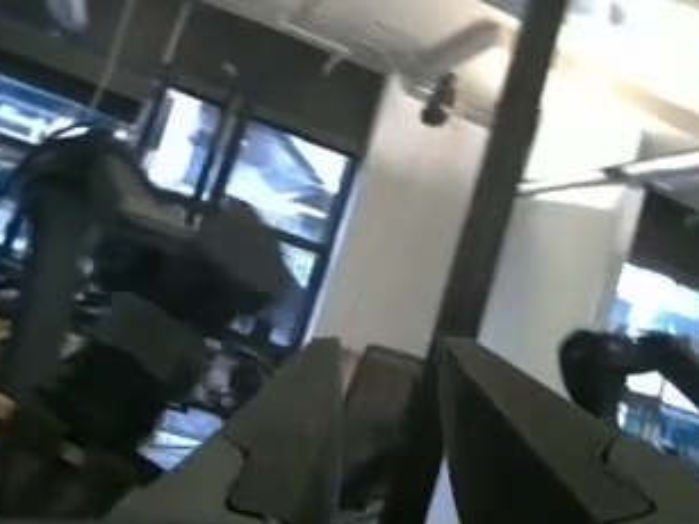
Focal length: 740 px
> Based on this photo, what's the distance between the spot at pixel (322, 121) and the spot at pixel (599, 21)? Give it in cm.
206.1 centimetres
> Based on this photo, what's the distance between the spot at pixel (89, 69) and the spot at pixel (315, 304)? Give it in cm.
193.1 centimetres
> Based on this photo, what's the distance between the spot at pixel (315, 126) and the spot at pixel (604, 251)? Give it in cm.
193.0 centimetres
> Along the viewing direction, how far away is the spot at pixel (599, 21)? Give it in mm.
3074 millimetres
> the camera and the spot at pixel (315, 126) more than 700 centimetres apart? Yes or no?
No
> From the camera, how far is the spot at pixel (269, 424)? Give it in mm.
74 millimetres
